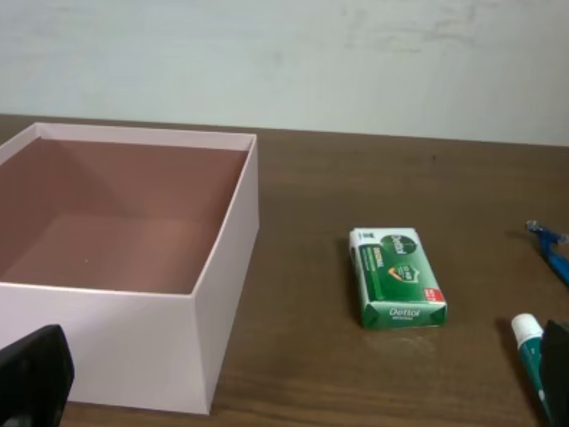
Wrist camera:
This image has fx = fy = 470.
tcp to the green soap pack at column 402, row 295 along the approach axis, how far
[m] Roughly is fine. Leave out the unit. 0.18
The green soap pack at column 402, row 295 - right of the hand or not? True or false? true
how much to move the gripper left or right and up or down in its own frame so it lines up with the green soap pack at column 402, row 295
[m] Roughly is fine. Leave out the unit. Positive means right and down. [0.07, 0.13]
